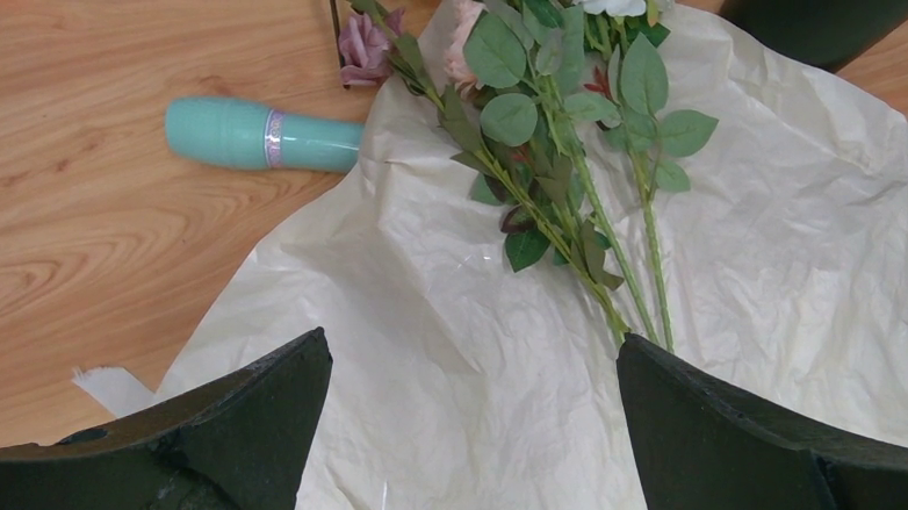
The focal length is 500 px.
Which side edge of the image is the teal tube not close to, right or left?
Answer:
right
Does hugging the right side of the frame give more or less clearance from the teal tube than hugging the left side?
Answer:
more
